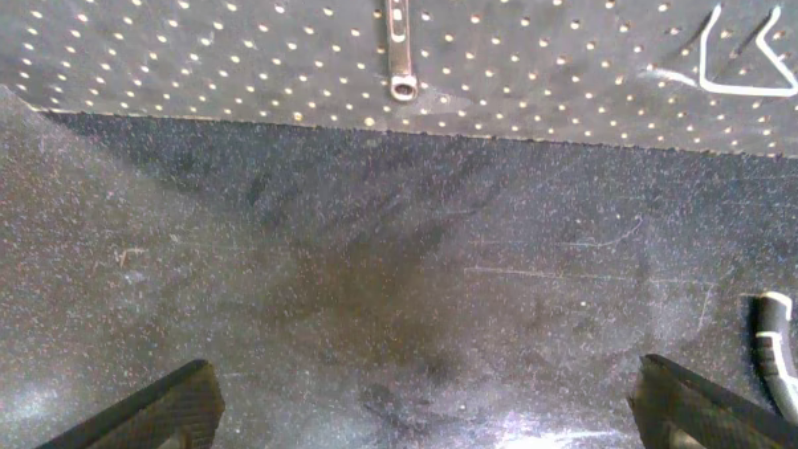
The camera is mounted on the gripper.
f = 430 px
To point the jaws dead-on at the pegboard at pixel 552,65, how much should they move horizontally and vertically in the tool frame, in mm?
right: 66 mm, up: 48 mm
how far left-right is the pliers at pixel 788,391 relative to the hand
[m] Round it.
right: 0.21 m
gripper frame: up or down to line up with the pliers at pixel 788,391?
down
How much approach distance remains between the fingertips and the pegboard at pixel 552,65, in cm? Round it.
20 cm
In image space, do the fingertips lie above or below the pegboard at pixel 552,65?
below
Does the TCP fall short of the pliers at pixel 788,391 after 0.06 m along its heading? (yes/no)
yes
